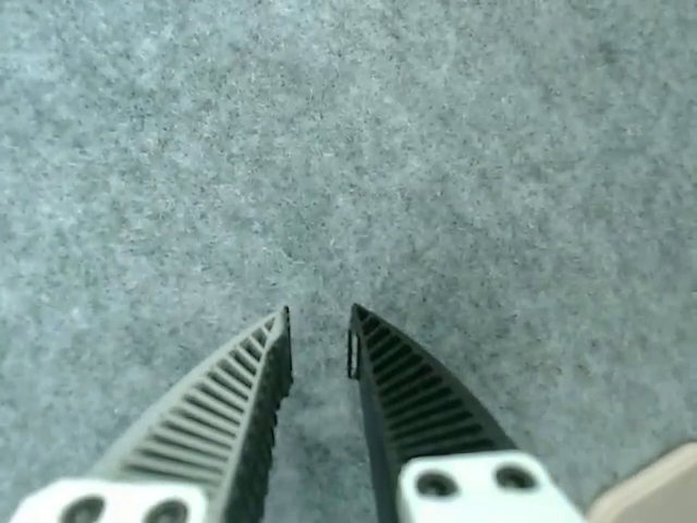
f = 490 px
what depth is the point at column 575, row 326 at 168 millimeters
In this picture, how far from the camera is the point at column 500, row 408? 158 millimeters
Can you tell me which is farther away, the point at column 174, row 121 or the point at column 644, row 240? The point at column 644, row 240
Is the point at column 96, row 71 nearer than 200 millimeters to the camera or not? Yes
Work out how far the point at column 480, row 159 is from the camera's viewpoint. 166 millimeters
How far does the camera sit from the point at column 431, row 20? 166 millimeters
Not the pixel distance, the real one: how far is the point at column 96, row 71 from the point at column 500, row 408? 160 millimeters
